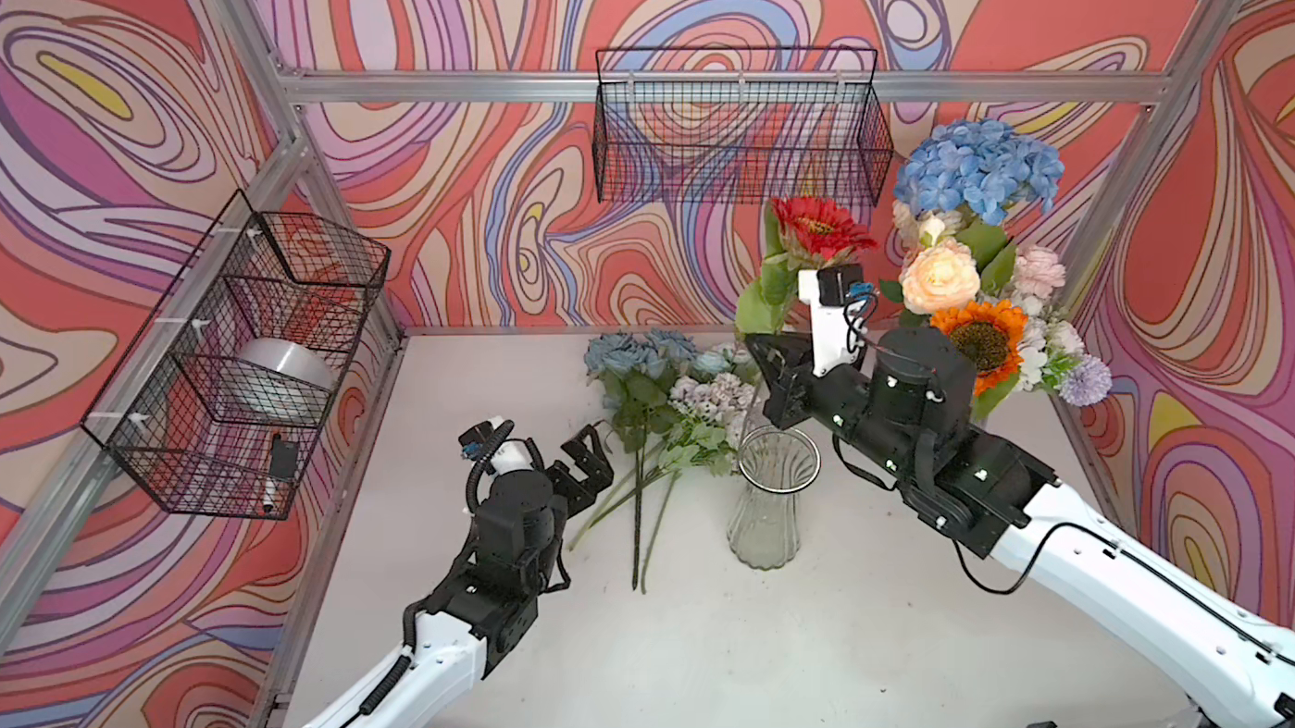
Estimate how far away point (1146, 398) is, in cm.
100.5
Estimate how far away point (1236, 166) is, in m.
0.84
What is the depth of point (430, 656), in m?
0.53
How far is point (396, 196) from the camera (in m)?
1.07
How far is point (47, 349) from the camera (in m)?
0.59
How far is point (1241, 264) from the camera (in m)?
0.83
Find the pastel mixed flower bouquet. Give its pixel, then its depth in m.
(1053, 359), 0.791 m
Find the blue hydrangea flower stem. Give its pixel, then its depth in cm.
(982, 166), 75.4 cm
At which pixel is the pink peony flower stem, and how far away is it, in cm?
(1039, 272), 85.8 cm
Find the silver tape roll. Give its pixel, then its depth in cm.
(284, 379), 70.9 cm
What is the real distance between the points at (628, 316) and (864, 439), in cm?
77.5
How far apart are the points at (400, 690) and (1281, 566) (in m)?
0.93
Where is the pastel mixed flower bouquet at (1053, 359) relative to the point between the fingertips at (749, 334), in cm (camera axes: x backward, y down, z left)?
-11.9, 1.9, -36.6
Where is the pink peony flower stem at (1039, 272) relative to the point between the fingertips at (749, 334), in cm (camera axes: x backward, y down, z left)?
-18.7, -9.5, -38.5
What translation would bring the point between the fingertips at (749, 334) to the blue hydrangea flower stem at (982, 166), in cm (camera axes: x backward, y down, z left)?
-8.3, -19.5, -26.7
